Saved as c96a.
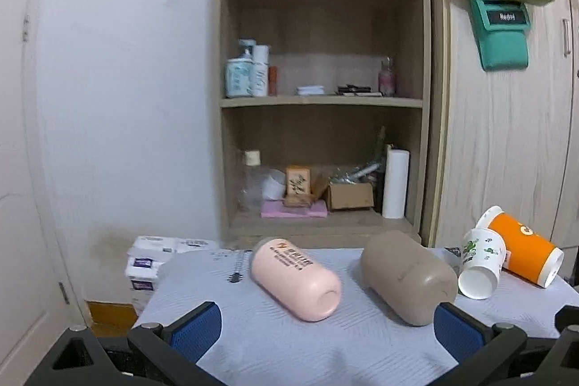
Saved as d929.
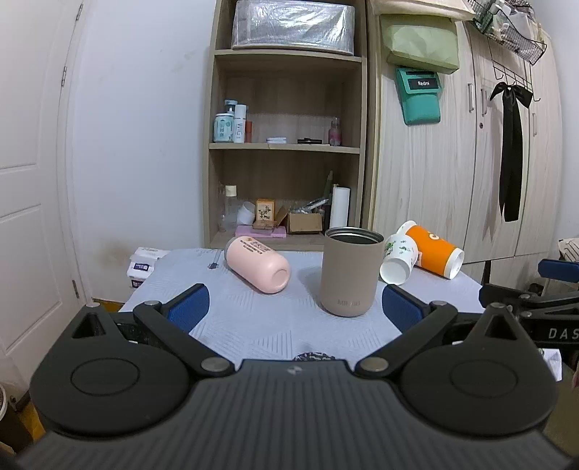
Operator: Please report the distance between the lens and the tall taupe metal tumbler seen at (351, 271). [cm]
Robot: approximately 31.3 cm
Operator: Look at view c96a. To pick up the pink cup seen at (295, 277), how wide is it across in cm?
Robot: approximately 6.1 cm
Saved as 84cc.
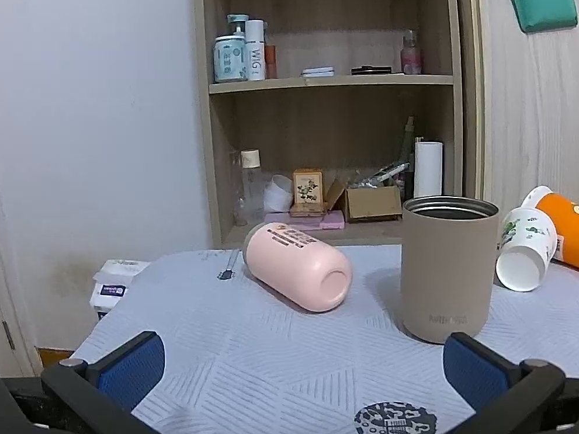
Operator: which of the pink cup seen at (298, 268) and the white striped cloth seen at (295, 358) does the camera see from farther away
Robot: the pink cup
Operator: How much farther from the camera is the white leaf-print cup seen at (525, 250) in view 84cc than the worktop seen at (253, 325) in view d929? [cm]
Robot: 8.2 cm
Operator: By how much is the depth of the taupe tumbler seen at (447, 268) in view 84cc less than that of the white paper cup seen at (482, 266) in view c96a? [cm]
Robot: 6.7 cm
